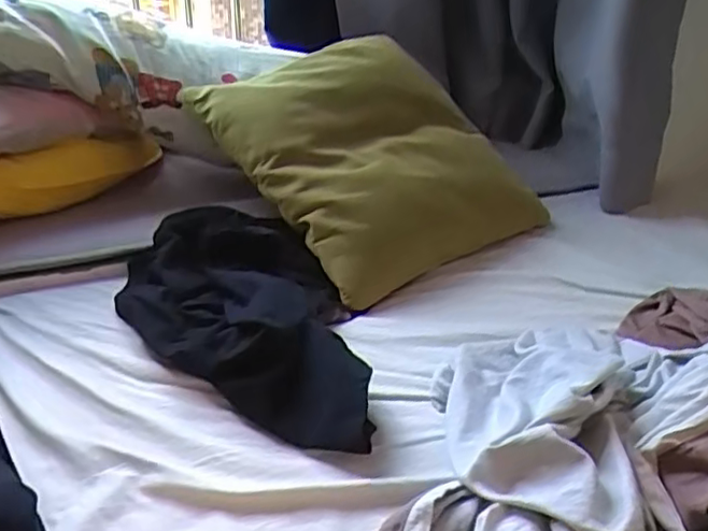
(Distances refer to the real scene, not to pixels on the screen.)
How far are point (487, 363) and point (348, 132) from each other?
486 millimetres

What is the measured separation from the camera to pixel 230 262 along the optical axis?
834 mm

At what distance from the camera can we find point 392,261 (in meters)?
0.82

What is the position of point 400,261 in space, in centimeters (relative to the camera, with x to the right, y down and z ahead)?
(5.8, -0.5, 83.1)

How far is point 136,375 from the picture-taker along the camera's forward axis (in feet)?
2.22

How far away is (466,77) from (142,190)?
657 millimetres

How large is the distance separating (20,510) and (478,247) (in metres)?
0.66

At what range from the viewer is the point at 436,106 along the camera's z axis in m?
1.07

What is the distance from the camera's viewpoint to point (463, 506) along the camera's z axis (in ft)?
1.46

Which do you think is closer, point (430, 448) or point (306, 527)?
point (306, 527)

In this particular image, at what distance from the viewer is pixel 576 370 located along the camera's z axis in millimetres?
511

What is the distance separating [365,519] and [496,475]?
0.13 meters

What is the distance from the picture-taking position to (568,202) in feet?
3.61

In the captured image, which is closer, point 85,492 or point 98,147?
point 85,492

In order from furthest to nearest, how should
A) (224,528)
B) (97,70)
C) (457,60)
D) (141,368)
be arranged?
(457,60) > (97,70) > (141,368) > (224,528)

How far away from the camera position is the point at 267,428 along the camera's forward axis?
1.969 ft

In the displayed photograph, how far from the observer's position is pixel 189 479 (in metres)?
0.55

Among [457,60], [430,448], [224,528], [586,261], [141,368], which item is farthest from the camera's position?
[457,60]

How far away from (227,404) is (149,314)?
0.574ft

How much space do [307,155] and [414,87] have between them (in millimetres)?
239

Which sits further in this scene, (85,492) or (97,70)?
(97,70)

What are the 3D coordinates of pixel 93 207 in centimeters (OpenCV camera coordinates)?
(-38.0, -8.4, 97.5)

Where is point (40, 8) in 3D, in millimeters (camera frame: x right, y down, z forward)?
(-418, -343, 891)
